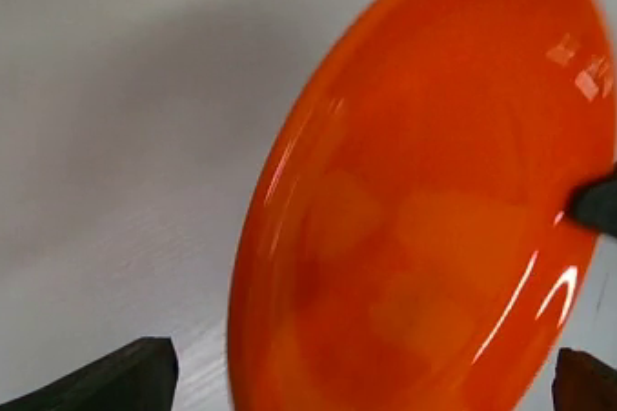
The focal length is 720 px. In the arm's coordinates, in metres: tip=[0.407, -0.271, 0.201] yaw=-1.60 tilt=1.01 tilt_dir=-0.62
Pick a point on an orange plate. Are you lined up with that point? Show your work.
Orange plate: pixel (410, 268)
Going straight down, the gripper lands at: (290, 340)
Error right in the picture: about 0.045 m
Error up in the picture: about 0.014 m
Picture right, in the arm's axes = (cos(yaw), sin(yaw)) = (cos(-1.60), sin(-1.60)) = (-0.029, -1.000)
Picture up, in the arm's axes = (-sin(yaw), cos(yaw)) = (1.000, -0.029)
Move = error right * picture right + error up * picture up = 0.045 * (-0.029, -1.000) + 0.014 * (1.000, -0.029) = (0.013, -0.045) m
New position = tip + move = (0.407, -0.271) + (0.013, -0.045) = (0.420, -0.316) m
Length of the move = sqrt(0.013^2 + (-0.045)^2) = 0.047 m
Lined up (within 0.02 m)? 0.047 >= 0.02, so no
